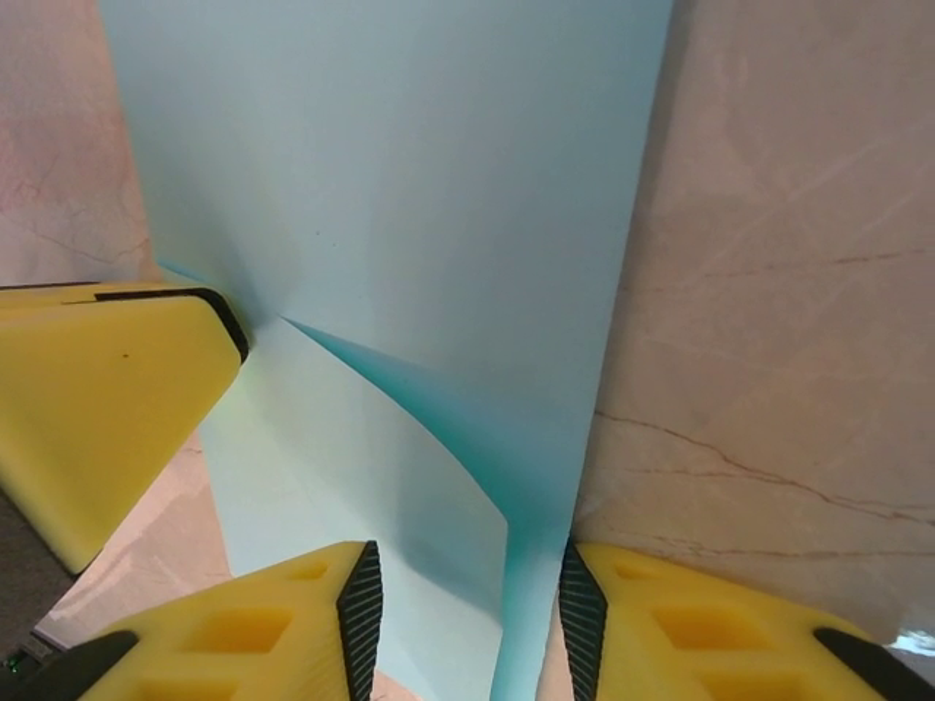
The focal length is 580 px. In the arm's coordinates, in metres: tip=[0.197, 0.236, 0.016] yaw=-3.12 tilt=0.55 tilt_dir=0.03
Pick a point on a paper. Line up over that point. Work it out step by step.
Paper: pixel (401, 178)
Going straight down, the gripper lands at: (492, 539)
Gap right in the picture ≈ -0.014 m
Gap up in the picture ≈ 0.059 m
Picture right, in the arm's axes = (cos(yaw), sin(yaw)) = (cos(-3.12), sin(-3.12)) = (-1.000, -0.022)
Picture up, in the arm's axes = (-sin(yaw), cos(yaw)) = (0.022, -1.000)
Move = gap right * picture right + gap up * picture up = -0.014 * (-1.000, -0.022) + 0.059 * (0.022, -1.000) = (0.015, -0.059) m
Target = tip + move = (0.197, 0.236) + (0.015, -0.059) = (0.212, 0.177) m
Distance to move = sqrt(0.015^2 + (-0.059)^2) = 0.061 m
Lined up already (within 0.02 m)? 0.061 >= 0.02, so no
